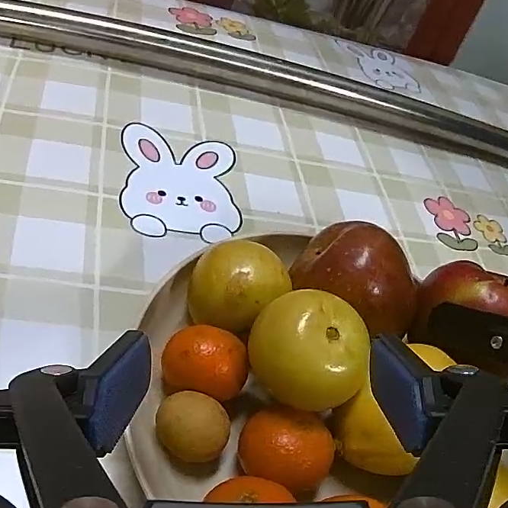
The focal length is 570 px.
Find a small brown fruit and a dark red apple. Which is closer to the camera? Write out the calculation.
Small brown fruit: pixel (192, 428), depth ≈ 20.0 cm
Dark red apple: pixel (356, 266), depth ≈ 24.6 cm
Depths: 20.0 < 24.6
Closer to the camera: small brown fruit
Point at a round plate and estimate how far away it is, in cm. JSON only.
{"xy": [158, 304], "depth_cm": 23.5}
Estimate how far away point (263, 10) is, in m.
0.77
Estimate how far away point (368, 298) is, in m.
0.24
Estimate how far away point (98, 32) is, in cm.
38.2
